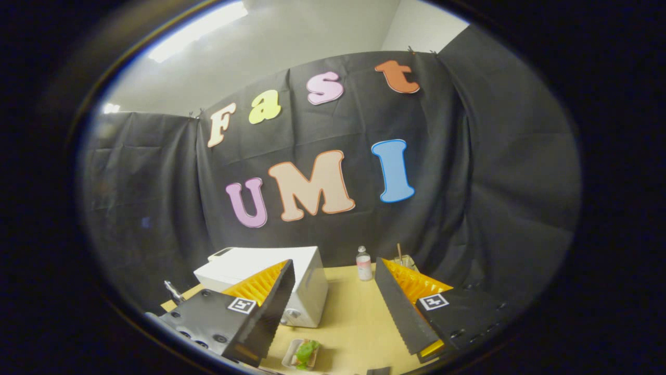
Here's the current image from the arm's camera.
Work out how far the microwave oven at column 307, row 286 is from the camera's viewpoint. Around 39.2cm.
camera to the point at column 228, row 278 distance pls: About 36.2cm from the camera.
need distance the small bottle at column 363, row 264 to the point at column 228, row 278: About 50.7cm, straight-line.
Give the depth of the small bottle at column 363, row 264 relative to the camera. 62.0cm, roughly.
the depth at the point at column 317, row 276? It's roughly 49.6cm from the lens.
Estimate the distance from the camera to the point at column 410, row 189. Looks like 67.9cm.
